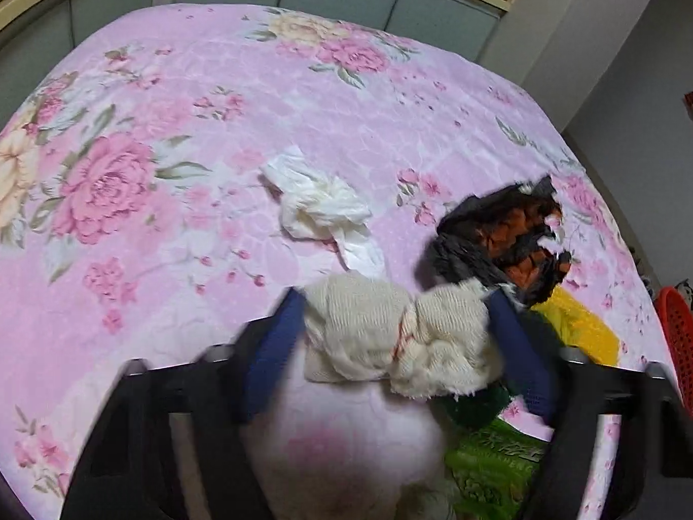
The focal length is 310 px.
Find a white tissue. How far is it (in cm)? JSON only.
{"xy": [321, 207], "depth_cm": 15.0}
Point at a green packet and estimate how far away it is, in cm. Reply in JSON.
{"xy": [493, 466], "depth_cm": 8.6}
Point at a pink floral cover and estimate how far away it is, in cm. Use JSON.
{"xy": [135, 237], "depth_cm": 12.0}
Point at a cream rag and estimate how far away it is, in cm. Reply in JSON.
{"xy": [366, 328], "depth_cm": 9.9}
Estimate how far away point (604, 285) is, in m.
0.216
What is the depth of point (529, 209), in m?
0.138
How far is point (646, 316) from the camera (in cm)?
21.1
